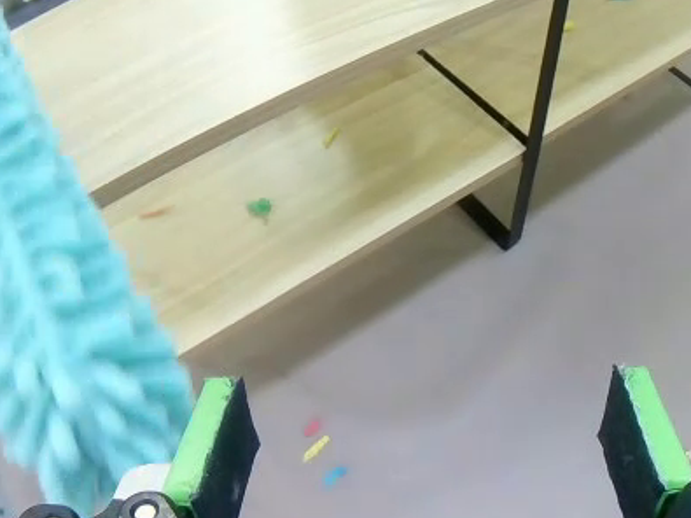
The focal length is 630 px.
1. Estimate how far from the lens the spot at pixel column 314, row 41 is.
around 36 centimeters
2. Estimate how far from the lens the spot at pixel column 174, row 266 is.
around 50 centimeters
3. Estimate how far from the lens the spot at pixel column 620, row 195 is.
around 69 centimeters
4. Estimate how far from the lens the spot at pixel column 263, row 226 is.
around 51 centimeters
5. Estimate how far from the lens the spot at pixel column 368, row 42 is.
around 36 centimeters
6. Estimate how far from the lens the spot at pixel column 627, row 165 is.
around 72 centimeters
